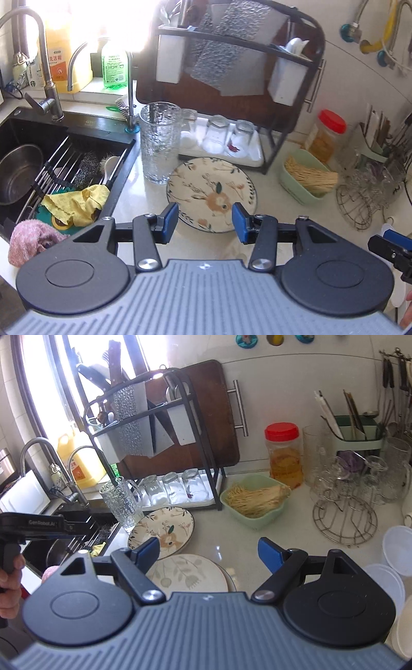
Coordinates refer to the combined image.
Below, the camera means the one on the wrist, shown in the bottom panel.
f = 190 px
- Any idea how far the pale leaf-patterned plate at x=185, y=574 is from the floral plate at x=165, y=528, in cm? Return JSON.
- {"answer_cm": 17.9}
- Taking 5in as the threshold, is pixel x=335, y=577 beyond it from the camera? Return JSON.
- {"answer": false}
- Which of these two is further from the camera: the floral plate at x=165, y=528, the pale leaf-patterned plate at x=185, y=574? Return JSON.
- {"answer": "floral plate"}
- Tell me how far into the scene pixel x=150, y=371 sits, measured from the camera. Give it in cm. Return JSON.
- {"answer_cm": 32.0}
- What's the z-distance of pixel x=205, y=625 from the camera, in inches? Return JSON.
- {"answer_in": 1.6}
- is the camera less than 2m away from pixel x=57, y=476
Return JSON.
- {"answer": true}
